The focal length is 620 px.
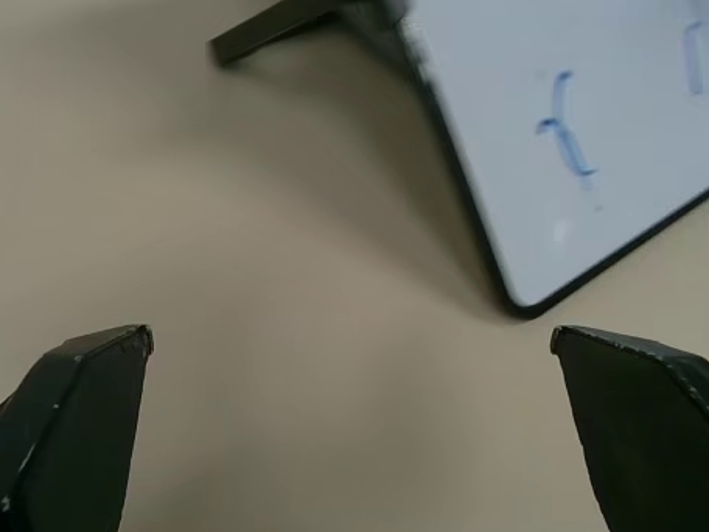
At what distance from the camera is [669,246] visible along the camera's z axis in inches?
8.06

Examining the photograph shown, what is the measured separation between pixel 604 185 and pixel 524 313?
0.050 metres

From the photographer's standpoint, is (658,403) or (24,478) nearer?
(24,478)

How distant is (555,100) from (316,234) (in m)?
0.078

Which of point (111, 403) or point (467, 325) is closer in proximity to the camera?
point (111, 403)

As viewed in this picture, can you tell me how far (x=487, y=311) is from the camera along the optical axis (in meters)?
0.171

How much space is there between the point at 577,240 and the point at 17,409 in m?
0.154

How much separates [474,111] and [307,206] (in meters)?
0.052

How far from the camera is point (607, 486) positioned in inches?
3.44

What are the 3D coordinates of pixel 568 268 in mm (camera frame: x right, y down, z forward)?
(59, 1, 176)

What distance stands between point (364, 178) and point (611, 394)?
11.2cm

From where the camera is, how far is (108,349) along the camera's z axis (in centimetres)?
7.9

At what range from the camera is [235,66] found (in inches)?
7.82

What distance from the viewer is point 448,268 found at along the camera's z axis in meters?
0.176

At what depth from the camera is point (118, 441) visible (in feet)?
0.265

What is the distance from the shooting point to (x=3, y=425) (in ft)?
0.202

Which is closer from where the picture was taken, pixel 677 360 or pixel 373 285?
pixel 677 360

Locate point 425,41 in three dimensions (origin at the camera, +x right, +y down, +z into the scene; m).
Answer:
(0.017, -0.056, 0.158)

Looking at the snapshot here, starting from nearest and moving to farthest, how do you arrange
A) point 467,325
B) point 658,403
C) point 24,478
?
point 24,478, point 658,403, point 467,325

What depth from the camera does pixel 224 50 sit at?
0.190 meters

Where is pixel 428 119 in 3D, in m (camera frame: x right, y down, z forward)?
(0.018, -0.037, 0.157)

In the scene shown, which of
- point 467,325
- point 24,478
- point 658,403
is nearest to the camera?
point 24,478

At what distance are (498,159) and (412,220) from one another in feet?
0.098
